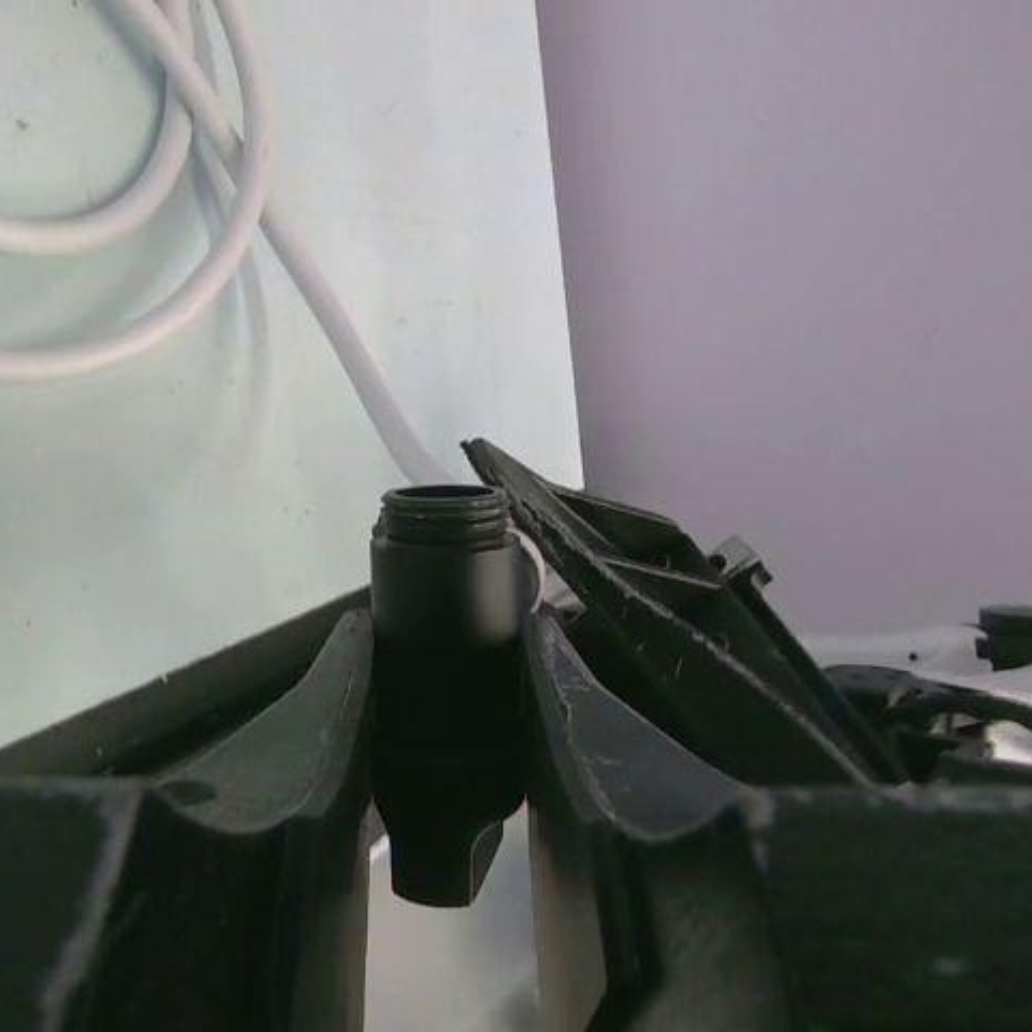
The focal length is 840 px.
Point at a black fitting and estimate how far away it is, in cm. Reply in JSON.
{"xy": [448, 592], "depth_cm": 12.8}
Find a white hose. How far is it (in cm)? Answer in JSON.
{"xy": [89, 355], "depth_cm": 36.3}
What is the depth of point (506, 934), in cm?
68.3
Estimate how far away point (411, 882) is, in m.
0.129
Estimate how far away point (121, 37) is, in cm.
38.1
